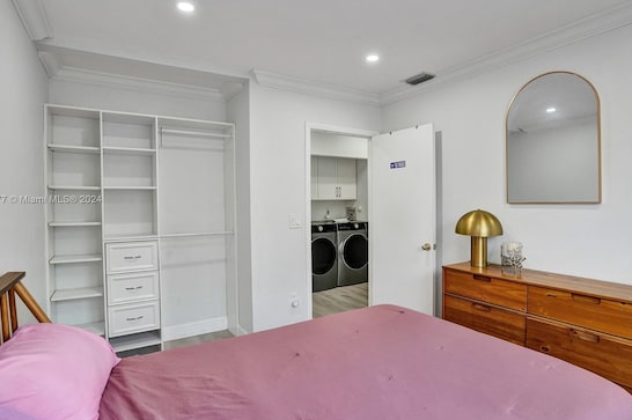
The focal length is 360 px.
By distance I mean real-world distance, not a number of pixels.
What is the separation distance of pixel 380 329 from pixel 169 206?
2.43 meters

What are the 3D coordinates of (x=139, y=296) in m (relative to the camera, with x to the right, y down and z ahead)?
(-1.46, 0.71, 3.05)

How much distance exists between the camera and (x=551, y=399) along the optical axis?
1.22m

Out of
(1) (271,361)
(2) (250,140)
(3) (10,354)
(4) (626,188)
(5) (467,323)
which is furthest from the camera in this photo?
(2) (250,140)

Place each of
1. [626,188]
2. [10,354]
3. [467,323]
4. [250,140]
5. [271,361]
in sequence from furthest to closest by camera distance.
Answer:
[250,140] → [467,323] → [626,188] → [271,361] → [10,354]

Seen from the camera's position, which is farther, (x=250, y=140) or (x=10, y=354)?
(x=250, y=140)

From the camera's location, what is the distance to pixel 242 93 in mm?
3339

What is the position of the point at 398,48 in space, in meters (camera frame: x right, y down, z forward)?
(0.62, -1.22, 2.67)

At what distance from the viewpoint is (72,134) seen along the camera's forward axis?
10.0ft

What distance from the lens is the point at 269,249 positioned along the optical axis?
332 cm

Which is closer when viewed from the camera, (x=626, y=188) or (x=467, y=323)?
(x=626, y=188)

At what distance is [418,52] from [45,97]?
2.94 m

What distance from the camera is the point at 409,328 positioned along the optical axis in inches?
75.5

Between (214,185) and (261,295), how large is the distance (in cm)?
122

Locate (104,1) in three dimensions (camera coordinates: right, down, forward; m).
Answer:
(-1.20, -1.18, 2.05)

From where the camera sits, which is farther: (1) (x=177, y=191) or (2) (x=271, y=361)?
(1) (x=177, y=191)

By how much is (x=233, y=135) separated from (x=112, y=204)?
123cm

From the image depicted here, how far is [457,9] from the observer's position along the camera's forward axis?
2120 millimetres

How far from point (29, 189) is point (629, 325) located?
3494mm

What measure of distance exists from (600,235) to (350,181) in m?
3.87

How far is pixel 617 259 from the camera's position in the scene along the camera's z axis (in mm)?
2202

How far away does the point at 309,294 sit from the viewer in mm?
3586

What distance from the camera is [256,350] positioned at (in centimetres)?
169
